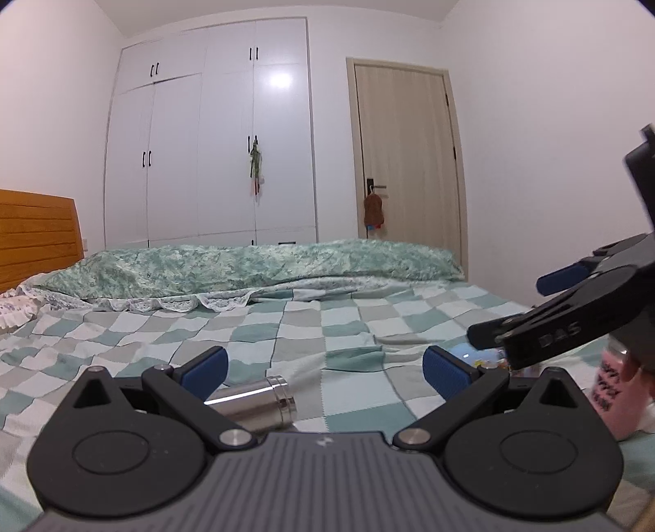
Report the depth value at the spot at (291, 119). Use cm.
Looks like 200.8 centimeters.
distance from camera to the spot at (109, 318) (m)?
I'd say 0.713 meters.
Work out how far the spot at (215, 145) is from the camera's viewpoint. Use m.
Its depth is about 1.968 meters.
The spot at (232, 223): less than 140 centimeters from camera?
no
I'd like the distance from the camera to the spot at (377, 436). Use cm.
Roughly 6.0 centimeters.
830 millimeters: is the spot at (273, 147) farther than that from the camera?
yes
